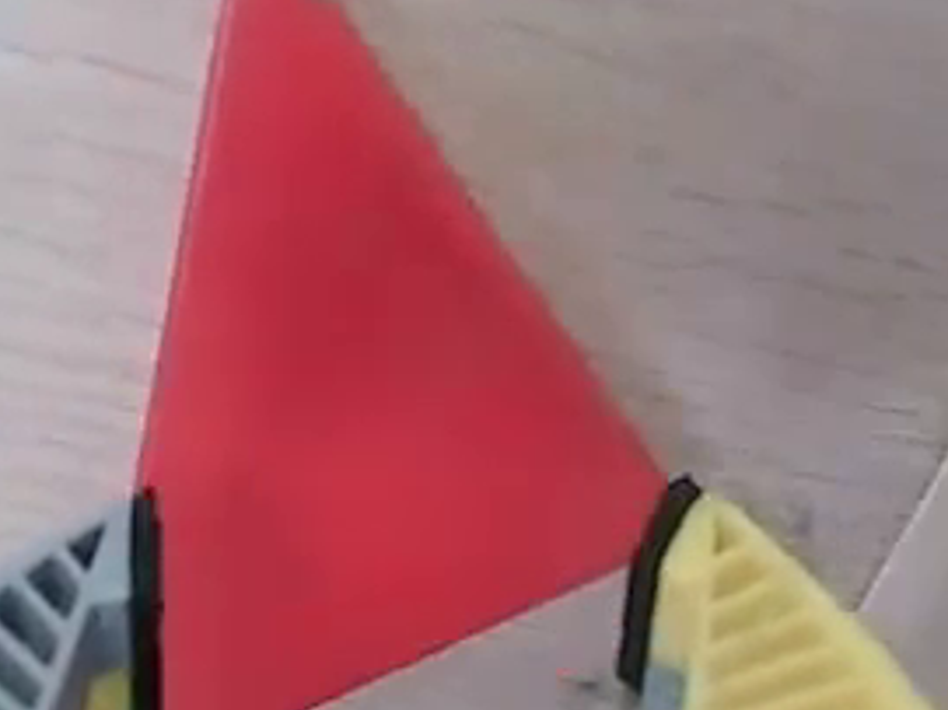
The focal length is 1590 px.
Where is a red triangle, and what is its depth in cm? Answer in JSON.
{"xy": [348, 372], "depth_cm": 14.3}
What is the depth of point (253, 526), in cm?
15.4
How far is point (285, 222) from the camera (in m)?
0.135
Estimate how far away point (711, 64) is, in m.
0.124
